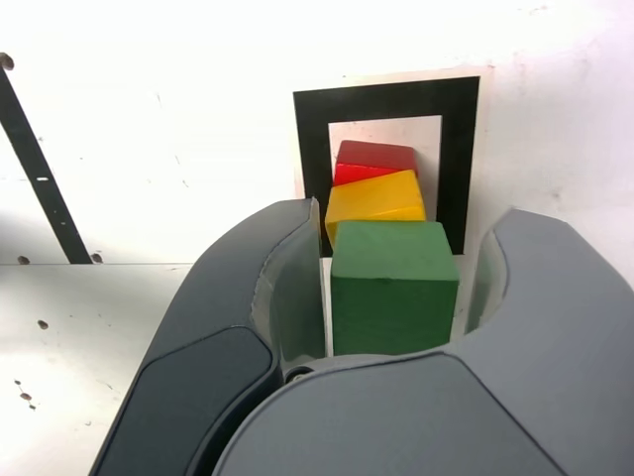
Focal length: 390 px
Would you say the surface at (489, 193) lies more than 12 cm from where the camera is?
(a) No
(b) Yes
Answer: b
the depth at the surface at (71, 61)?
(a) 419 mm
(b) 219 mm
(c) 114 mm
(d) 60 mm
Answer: b
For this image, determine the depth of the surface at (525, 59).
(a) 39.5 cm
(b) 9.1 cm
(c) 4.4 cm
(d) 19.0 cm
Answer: d
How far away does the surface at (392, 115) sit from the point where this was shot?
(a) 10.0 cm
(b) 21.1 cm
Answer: b
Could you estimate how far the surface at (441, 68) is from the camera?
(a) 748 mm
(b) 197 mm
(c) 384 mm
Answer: b
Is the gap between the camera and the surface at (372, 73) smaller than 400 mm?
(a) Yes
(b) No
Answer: a
